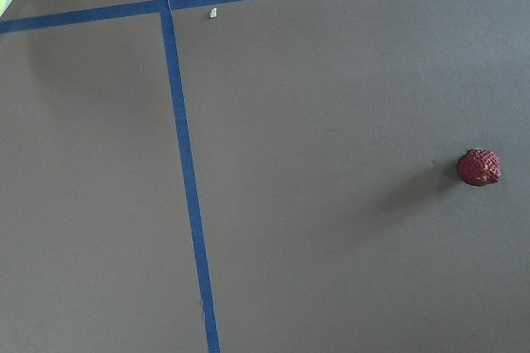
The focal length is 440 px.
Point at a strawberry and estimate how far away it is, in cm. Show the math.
Location: (479, 164)
Opposite edges: (478, 149), (478, 185)
Size in pixels = 185 - 149 = 36 px
Physical size: about 2.9 cm
Depth = focal length * physical size / size in pixels = 440 * 2.9 / 36 = 35.4 cm
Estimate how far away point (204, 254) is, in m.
0.377
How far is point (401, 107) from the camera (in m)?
0.368
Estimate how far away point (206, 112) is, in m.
0.367
